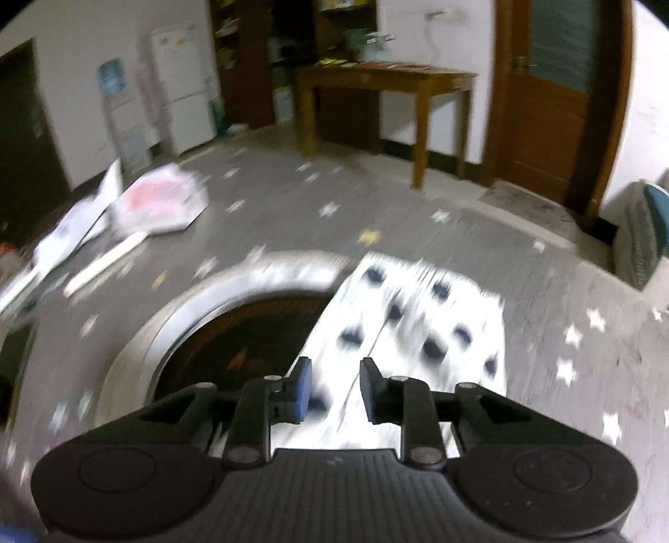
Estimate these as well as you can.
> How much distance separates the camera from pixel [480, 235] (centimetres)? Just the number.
35.2
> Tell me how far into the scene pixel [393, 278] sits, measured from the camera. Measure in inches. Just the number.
10.6
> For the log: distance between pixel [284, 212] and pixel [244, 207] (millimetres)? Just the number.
68
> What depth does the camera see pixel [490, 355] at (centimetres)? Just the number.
21.4
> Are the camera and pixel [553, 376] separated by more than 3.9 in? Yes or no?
Yes
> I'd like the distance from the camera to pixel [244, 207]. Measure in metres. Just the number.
0.430
